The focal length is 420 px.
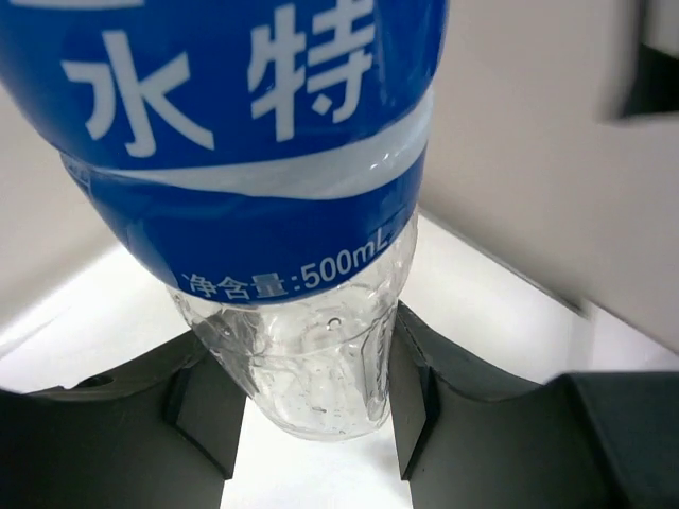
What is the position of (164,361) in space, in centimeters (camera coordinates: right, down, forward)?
(-3.7, 2.1, 8.6)

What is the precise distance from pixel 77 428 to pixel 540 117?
0.803 m

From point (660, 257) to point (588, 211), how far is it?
0.483 feet

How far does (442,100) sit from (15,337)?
757 millimetres

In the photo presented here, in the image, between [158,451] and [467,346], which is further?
[467,346]

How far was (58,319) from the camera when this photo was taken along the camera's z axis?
0.517m

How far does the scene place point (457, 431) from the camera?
0.229ft

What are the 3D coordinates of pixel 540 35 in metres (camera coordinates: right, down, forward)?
(0.311, -0.353, 0.644)

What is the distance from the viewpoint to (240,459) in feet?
1.591

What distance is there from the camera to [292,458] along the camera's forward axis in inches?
19.77

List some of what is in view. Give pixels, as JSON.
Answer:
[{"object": "blue-labelled bottle", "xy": [265, 159]}]

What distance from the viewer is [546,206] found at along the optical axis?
2.581 ft

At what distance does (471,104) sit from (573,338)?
0.474 m

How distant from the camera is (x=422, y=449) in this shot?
0.096 m

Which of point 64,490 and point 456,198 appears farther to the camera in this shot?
point 456,198

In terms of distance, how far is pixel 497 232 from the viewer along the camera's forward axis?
0.875 metres

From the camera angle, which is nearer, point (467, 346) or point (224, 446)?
point (224, 446)

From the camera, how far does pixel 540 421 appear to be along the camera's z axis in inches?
1.87
